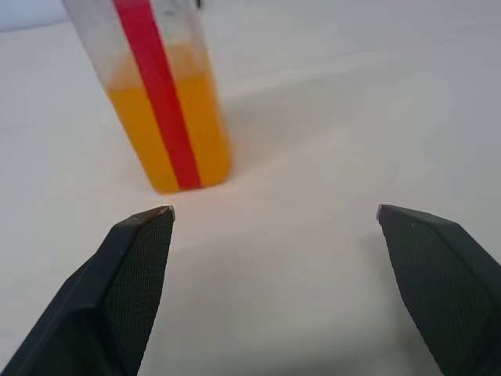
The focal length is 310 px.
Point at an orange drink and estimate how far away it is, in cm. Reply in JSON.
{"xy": [171, 129], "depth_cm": 13.4}
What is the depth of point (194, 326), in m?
0.092
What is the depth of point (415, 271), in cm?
8.1
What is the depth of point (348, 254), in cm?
11.1
